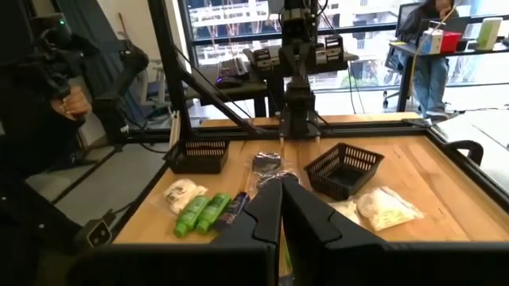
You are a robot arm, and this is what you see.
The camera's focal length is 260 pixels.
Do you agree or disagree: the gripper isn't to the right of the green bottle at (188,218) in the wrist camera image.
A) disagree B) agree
A) disagree
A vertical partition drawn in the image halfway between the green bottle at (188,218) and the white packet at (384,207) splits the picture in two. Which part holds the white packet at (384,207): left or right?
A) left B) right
B) right
